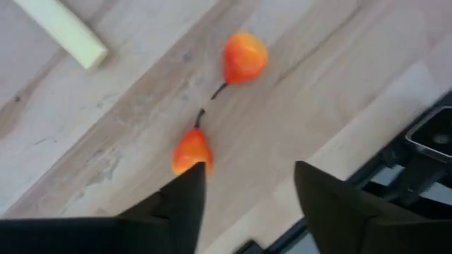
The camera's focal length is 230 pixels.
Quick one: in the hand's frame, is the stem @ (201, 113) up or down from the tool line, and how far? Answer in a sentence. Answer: The TCP, moving up or down in the tool frame to center on the stem @ (201, 113), needs to go 0.8 cm up.
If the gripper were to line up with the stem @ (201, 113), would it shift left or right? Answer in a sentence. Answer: Aligning the TCP with the stem @ (201, 113) requires a shift to the left.
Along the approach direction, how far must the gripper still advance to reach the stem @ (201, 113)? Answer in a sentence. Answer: Along where the gripper points, the separation between its tips and the stem @ (201, 113) is 6.8 cm.
